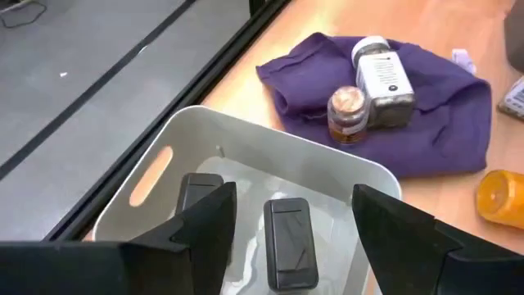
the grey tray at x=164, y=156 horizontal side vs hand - Left.
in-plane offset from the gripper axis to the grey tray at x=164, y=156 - 103 mm left, then 32 mm down.
